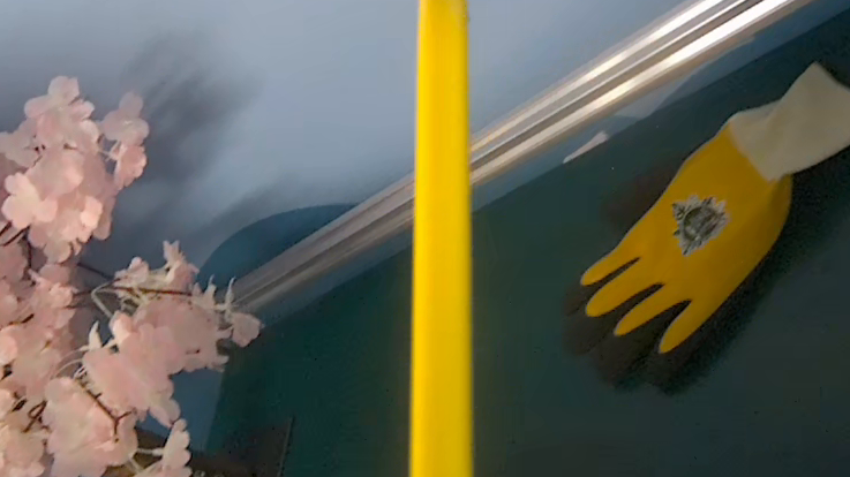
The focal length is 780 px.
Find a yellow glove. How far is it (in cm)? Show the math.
Location: (709, 228)
Edges: (682, 166), (772, 246)
Apparent size = sqrt((772 - 682)^2 + (246 - 166)^2) = 120 px
True size ≈ 8.1 cm
Distance from the camera = focal length * true size / apparent size = 780 * 8.1 / 120 = 52.6 cm
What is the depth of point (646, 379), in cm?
51.5
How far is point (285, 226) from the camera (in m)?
0.844
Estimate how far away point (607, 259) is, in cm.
55.7
